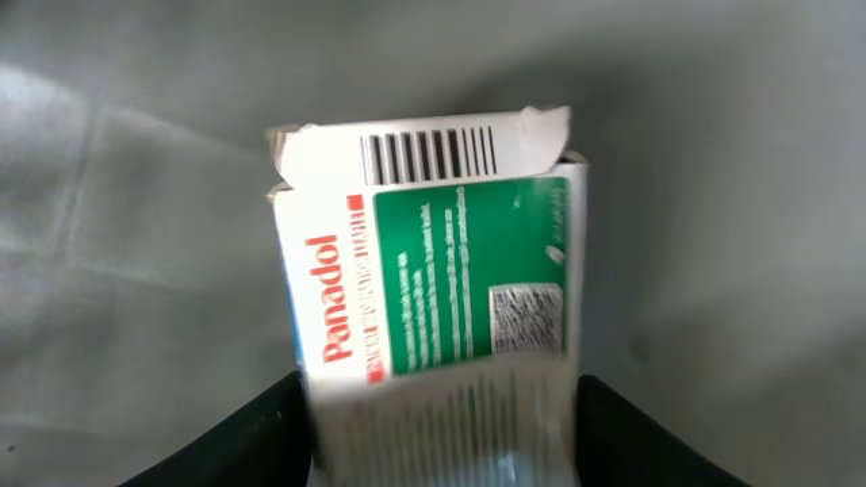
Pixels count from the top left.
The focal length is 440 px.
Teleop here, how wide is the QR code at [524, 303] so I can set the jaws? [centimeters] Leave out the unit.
1.2
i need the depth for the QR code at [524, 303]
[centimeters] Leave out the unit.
7.3
